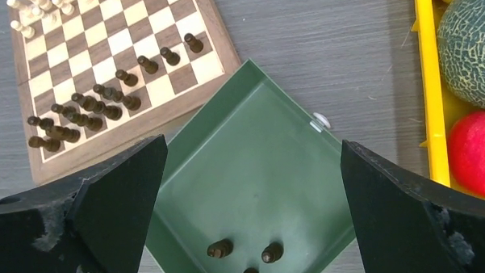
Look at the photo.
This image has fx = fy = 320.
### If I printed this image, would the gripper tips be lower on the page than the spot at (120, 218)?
No.

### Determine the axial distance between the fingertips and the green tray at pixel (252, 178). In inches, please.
3.2 inches forward.

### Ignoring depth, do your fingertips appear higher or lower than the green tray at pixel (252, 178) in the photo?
Higher.

